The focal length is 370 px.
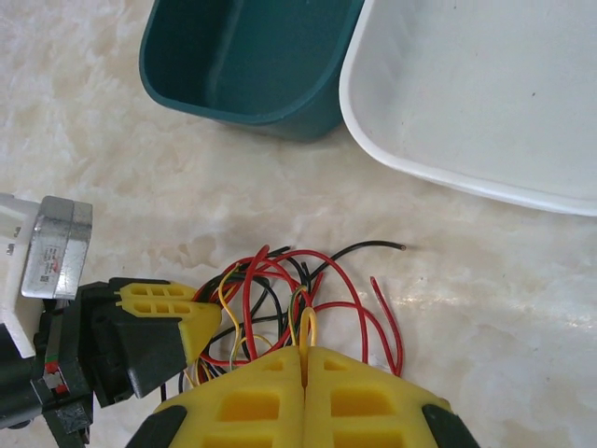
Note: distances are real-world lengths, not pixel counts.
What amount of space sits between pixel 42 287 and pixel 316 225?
0.162 m

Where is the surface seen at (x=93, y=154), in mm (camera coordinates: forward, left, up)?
(378, 213, 76)

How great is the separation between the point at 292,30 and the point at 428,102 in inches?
5.03

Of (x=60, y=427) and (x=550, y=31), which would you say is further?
(x=550, y=31)

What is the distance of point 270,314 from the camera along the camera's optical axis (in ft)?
0.863

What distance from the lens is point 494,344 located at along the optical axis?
7.89 inches

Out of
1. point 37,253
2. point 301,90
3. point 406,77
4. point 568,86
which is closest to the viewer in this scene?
point 37,253

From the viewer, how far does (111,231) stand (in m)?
0.349

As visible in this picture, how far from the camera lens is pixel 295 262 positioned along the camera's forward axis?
25.3cm

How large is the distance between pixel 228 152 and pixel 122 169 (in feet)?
0.413

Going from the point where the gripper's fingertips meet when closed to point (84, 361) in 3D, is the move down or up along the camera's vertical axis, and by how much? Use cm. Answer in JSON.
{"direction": "down", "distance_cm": 3.4}

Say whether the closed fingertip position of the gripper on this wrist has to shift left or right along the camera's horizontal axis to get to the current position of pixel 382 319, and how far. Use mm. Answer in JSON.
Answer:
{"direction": "right", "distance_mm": 52}

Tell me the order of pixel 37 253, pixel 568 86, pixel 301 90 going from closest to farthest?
pixel 37 253 < pixel 568 86 < pixel 301 90

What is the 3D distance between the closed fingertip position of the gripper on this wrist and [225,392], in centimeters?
2.9

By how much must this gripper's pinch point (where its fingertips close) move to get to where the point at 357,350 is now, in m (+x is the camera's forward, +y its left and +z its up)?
(0.139, -0.037, -0.042)

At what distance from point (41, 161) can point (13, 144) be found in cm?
7.1

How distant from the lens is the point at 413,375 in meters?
0.216

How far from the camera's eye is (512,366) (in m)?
0.195

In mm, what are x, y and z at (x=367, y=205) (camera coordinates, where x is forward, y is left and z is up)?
(244, -45, 15)

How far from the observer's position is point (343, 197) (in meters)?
0.252

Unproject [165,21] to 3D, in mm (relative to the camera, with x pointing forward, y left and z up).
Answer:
(271, 99, 154)

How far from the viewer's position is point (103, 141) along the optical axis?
37.5cm

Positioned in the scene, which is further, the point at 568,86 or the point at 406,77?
the point at 406,77

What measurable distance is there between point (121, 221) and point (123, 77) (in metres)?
0.153

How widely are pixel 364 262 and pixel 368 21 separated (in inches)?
5.50

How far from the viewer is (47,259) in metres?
0.173
